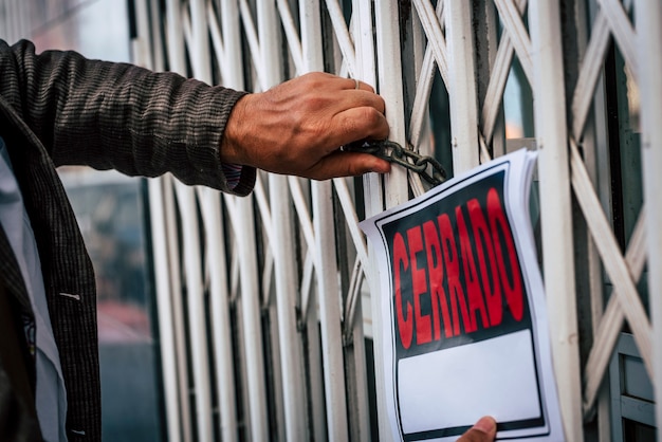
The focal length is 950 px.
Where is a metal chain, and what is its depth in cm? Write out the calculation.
Position in the image: (402, 159)
Edges: (343, 146), (445, 175)
Apparent span = √((445 − 343)² + (175 − 146)²) = 106 px
Real span ≈ 7.5 cm
Distance from the camera = focal length × real span / apparent span = 950 × 7.5 / 106 = 67.2 cm
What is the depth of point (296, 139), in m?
0.66
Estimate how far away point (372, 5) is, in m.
0.70
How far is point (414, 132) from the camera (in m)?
0.68
